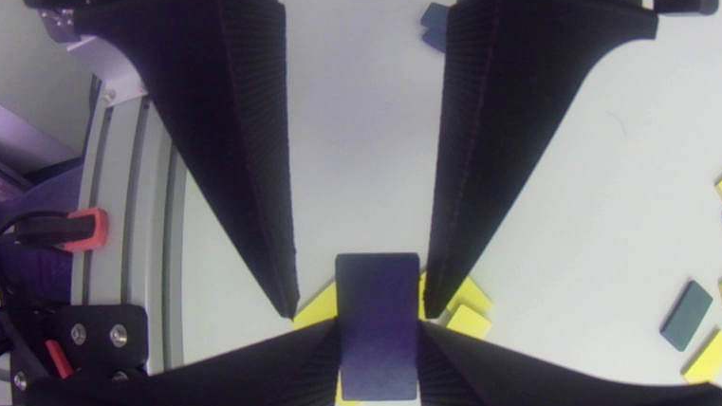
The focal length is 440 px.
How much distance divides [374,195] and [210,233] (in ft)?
0.385

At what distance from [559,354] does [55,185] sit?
0.652m

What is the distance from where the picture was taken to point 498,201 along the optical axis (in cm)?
8.3

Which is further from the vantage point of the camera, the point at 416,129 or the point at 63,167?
the point at 63,167

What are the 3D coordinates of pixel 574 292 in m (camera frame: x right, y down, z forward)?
(0.127, 0.053, 0.233)

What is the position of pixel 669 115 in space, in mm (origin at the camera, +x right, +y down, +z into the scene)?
(222, -66, 252)

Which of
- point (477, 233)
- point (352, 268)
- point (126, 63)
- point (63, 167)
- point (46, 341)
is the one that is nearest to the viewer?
point (477, 233)

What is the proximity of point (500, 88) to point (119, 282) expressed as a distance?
0.871 feet

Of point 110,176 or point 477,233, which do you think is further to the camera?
point 110,176

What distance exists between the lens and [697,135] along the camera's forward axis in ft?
0.799

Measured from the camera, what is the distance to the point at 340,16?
0.329 meters

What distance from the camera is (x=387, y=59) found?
0.306 m

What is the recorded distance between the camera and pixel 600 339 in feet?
0.726

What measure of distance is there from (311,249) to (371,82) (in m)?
0.125

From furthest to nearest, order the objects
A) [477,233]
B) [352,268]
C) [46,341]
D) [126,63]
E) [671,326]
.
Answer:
[126,63] > [46,341] > [671,326] > [352,268] > [477,233]

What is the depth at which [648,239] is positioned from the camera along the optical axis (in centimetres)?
23.2

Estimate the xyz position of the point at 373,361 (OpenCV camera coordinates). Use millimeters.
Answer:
(4, 50, 130)

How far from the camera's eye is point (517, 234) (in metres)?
0.251

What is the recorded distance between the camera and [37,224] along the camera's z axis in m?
0.245

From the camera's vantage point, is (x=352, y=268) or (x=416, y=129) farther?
(x=416, y=129)

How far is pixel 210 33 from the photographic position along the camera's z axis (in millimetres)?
66

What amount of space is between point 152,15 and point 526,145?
2.78 inches

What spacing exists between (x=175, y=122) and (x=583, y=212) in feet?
0.800
